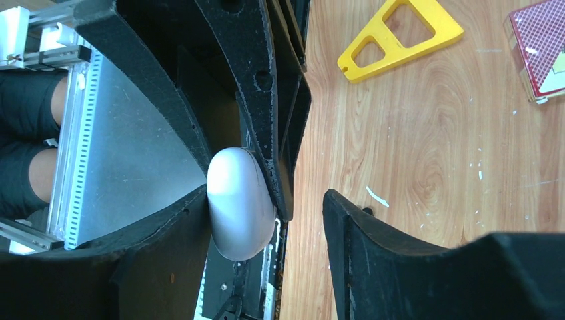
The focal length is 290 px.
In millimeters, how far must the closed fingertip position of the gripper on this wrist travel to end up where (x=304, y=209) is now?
235

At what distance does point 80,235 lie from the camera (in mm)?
587

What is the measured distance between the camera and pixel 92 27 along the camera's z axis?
0.100 metres

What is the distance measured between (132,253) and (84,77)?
0.721 m

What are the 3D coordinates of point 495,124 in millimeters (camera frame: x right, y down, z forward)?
(222, -35, 292)

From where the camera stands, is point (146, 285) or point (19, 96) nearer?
point (146, 285)

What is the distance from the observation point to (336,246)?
0.109m

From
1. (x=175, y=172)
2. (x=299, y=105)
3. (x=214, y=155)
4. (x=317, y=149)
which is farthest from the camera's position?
(x=175, y=172)

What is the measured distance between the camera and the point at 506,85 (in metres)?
0.291

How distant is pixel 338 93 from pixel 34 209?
32.64 inches

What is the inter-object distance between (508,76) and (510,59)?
0.017 metres

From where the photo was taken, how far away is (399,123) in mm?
334

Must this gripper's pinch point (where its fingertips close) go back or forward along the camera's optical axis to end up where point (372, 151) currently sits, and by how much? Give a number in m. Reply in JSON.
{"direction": "forward", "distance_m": 0.195}

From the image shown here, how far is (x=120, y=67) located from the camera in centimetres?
11.5

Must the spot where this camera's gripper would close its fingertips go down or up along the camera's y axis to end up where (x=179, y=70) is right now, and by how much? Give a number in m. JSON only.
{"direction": "up", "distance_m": 0.056}

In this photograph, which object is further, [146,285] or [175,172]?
[175,172]

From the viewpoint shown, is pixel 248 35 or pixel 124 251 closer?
pixel 124 251

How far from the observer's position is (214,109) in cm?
15.3

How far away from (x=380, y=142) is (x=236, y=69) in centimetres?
26.8

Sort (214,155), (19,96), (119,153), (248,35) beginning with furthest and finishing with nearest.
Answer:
1. (19,96)
2. (119,153)
3. (214,155)
4. (248,35)

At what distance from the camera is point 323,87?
0.381m

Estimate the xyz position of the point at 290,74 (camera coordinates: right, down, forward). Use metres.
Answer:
(0.005, -0.043, 0.145)

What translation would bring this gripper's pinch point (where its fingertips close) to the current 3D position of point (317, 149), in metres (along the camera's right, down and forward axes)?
(0.056, -0.030, 0.227)

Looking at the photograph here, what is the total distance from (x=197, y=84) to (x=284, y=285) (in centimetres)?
31.9

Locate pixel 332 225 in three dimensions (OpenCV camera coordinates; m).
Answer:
(0.021, 0.027, 0.117)

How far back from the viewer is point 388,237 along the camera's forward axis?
8.0cm

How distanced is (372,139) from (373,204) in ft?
0.254
